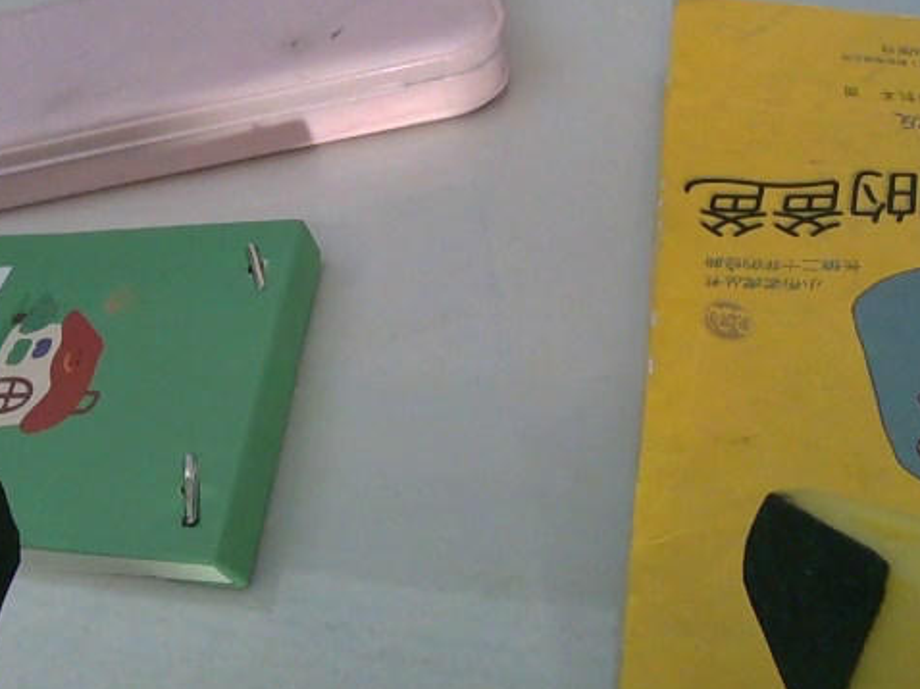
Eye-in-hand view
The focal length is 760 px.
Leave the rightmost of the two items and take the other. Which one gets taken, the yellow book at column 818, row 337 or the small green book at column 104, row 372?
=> the small green book
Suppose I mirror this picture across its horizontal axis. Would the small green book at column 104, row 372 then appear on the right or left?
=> left
